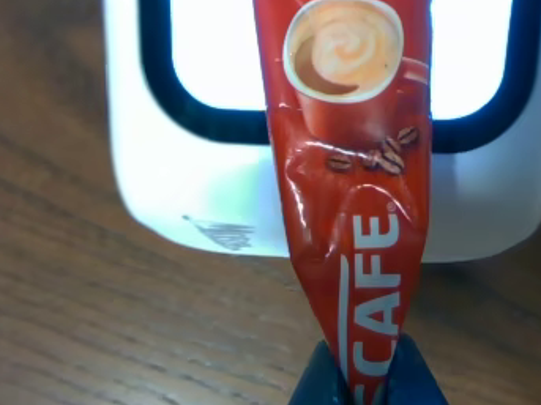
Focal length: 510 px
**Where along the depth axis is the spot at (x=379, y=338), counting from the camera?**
77 mm

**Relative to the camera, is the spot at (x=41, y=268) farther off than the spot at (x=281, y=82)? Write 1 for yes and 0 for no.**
1

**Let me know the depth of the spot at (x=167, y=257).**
166 mm

